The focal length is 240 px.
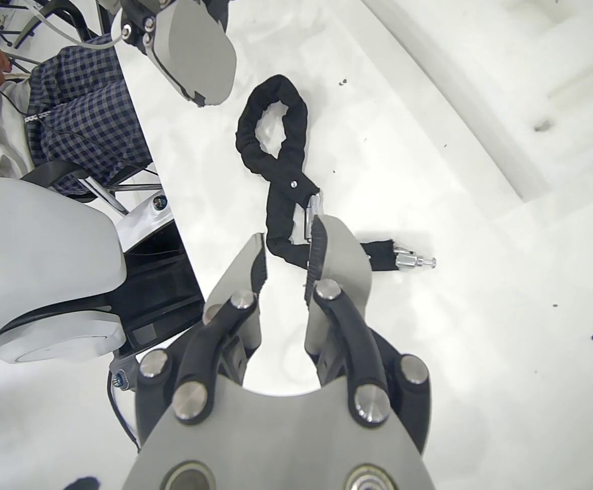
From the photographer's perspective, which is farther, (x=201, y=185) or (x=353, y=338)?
(x=201, y=185)

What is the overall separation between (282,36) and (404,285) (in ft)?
1.165

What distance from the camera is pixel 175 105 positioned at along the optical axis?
0.362 m

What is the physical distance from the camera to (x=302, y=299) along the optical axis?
0.952ft

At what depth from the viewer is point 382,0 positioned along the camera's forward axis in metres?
0.231

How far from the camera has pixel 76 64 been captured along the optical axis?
1.738 feet

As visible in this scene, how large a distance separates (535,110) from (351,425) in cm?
28.4

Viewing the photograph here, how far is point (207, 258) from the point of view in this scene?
33.5cm

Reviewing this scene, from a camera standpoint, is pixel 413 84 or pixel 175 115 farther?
pixel 175 115

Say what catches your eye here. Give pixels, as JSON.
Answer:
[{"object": "chain lock", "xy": [245, 139]}]

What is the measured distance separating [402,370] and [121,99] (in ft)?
2.287

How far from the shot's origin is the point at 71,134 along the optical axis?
0.515m

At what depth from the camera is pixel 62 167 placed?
0.490 m

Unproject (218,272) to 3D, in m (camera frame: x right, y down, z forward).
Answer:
(-0.109, 0.037, 0.329)

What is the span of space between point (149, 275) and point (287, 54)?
684 millimetres

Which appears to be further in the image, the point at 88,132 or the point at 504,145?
the point at 88,132

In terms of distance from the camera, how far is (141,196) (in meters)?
1.089

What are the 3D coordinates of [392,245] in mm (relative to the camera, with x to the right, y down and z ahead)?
(96, 0, 246)
